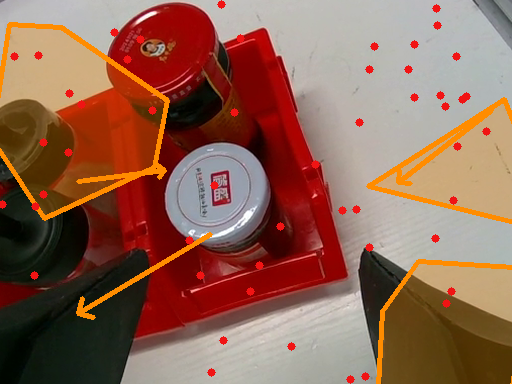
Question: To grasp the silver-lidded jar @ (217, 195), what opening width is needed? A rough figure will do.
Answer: around 6 cm

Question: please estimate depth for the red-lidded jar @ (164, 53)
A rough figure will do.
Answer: around 21 cm

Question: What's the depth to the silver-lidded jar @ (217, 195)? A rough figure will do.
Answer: around 22 cm

